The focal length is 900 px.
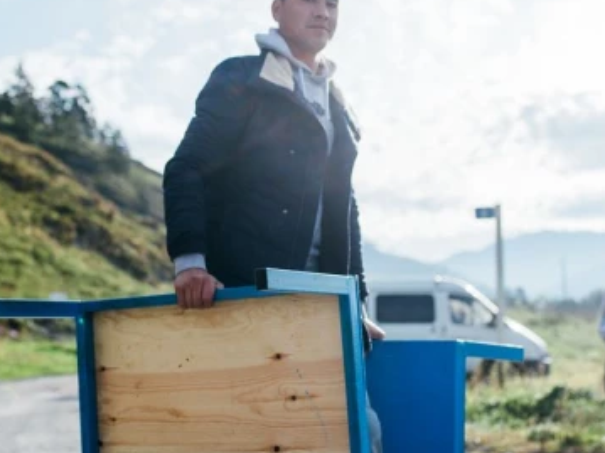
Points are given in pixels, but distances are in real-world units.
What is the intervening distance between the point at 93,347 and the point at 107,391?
16 cm

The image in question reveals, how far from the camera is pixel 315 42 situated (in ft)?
10.5

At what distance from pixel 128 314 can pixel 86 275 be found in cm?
5096

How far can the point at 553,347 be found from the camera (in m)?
41.3

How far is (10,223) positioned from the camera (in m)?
54.0

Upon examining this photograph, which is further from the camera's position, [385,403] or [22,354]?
[22,354]

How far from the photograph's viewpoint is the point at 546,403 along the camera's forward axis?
36.5 feet

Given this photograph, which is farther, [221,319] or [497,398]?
[497,398]

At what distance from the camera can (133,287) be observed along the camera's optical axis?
5813cm

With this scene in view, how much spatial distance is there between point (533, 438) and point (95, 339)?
728 centimetres

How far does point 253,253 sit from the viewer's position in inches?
118

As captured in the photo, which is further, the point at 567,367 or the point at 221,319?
the point at 567,367

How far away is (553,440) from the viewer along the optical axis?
9.17 m

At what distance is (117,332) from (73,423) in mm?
8926

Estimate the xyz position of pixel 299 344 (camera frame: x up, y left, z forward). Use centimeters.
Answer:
(-35, 1, 267)

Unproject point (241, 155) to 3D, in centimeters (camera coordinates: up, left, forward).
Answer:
(24, 21, 306)

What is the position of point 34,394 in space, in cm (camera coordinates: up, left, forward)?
(-311, 494, 1644)

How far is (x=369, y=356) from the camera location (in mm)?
3294

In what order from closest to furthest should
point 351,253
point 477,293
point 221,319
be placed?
point 221,319 < point 351,253 < point 477,293

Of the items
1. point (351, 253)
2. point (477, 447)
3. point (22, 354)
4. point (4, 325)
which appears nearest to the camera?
point (351, 253)

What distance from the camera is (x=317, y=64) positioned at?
330 centimetres

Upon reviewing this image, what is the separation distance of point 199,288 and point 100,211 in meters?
69.0

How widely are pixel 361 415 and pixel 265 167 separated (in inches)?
36.0
